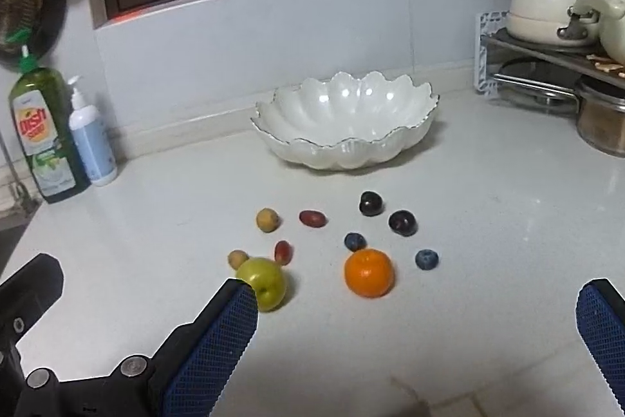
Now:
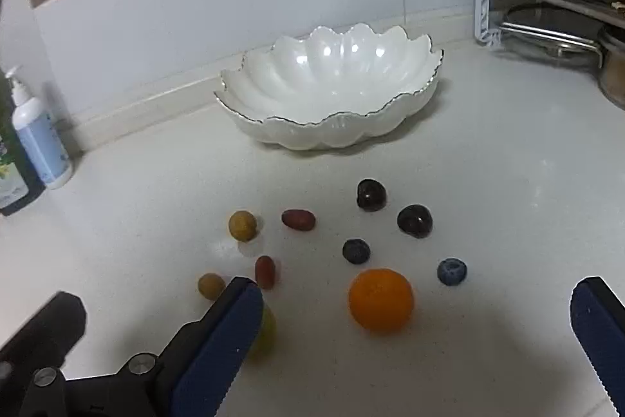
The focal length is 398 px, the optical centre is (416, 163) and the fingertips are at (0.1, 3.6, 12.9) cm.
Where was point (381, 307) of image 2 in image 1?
[368, 278]
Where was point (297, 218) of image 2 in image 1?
[311, 216]
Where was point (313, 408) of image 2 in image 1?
[308, 346]
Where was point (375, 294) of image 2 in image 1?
[364, 268]
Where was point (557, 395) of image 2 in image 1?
[502, 352]
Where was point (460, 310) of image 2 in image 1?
[430, 286]
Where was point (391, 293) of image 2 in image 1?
[376, 268]
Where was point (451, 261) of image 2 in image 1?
[426, 251]
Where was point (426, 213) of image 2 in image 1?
[412, 217]
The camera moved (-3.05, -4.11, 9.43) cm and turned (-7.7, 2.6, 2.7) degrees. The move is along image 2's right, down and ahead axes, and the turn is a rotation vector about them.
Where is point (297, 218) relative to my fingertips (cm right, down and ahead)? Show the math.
Same point in image 1: (311, 216)
Lens distortion: small
With the camera's turn undone = (311, 216) rotated by (7.7, -2.6, -2.7) degrees = (294, 168)
Parallax in y = 168 - 218 = -50 px
Pixels from centre = 168 - 163 = 5 px
Depth = (focal length * move down - pixels from centre * move ahead) / parallax = (398 * (-4.11) - 5 * 9.43) / (-50) = (-1635.78 - 47.15) / (-50) = -1682.93 / (-50) = 33.7 cm
Right of the camera ~ -10.6 cm
Down from the camera ~ 4.8 cm
Offset = (right, down, depth) - fingertips = (-10.6, 4.8, 33.7) - (0.1, 3.6, 12.9) = (-10.7, 1.2, 20.8) cm
If I closed now, would that point be between the fingertips? no
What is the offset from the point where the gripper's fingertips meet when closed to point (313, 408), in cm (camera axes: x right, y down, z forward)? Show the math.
Same point in image 1: (308, 346)
Lens distortion: too large to triangulate
Estimated depth ~ 21.2 cm
Right of the camera ~ -6.6 cm
Down from the camera ~ 15.6 cm
Offset = (right, down, depth) - fingertips = (-6.6, 15.6, 21.2) - (0.1, 3.6, 12.9) = (-6.7, 12.0, 8.3) cm
If I closed now, would that point be between the fingertips? no
